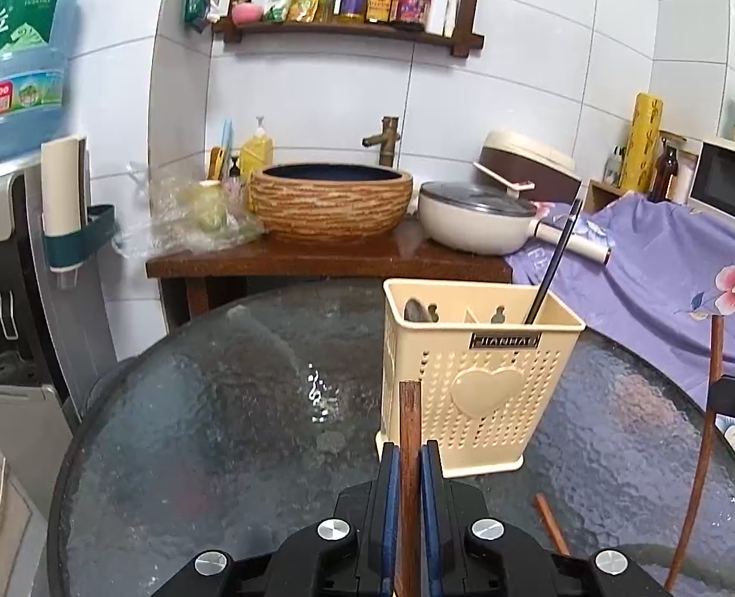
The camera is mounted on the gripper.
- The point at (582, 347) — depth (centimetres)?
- ~54.5 centimetres.
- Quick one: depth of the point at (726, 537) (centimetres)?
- ~21.7 centimetres.
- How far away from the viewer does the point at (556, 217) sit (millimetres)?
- ~885 millimetres.
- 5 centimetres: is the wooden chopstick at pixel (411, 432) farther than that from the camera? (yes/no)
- Yes.
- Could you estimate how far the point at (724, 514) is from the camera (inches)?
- ~9.6 inches.
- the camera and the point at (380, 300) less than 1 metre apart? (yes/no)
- Yes.
